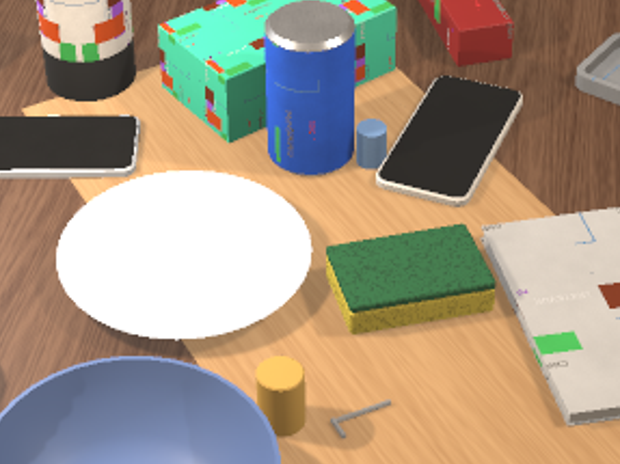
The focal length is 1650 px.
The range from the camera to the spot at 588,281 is 45.7 in.
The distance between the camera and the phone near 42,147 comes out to 50.6 in.
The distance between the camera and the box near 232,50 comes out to 50.7 in.
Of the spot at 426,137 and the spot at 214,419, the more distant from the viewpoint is the spot at 426,137.
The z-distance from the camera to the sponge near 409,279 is 44.9 in.
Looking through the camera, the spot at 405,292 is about 44.5 in away.
